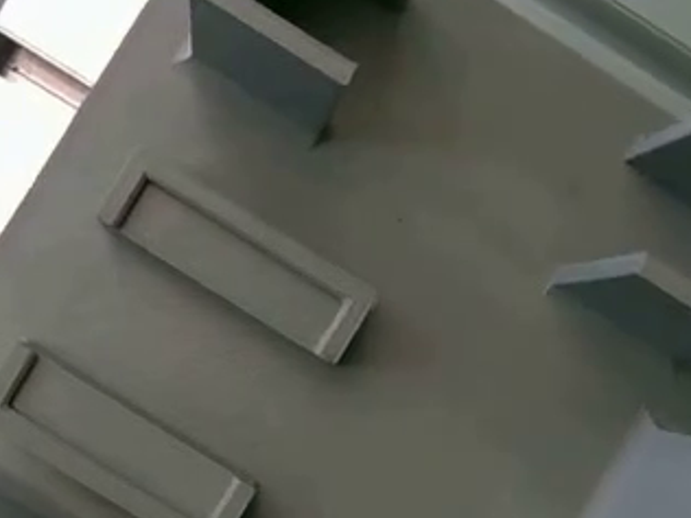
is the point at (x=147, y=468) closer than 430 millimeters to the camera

yes

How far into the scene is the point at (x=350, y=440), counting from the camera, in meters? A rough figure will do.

0.19

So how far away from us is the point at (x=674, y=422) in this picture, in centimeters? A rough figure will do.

20

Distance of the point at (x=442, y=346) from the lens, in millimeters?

194

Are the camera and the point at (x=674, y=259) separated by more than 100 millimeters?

yes

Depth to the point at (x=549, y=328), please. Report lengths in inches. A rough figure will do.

8

